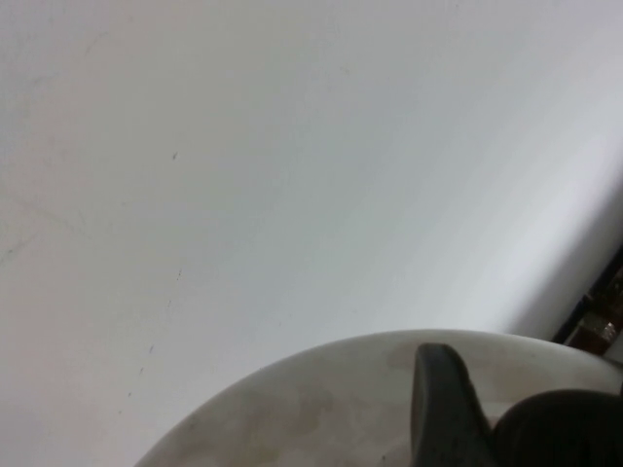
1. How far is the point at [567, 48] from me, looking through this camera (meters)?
around 0.609 m
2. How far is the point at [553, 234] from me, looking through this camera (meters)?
around 1.013 m
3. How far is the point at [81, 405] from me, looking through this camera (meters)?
around 0.405 m
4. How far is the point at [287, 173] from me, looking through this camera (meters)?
around 0.406 m
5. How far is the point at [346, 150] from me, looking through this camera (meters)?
around 0.436 m
